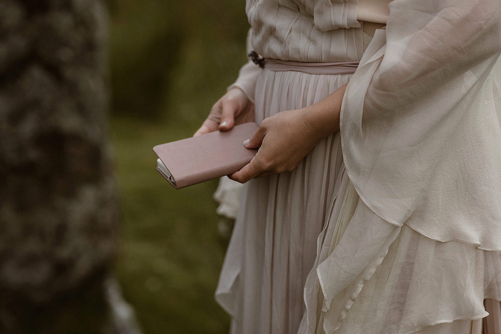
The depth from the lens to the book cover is 895 mm.
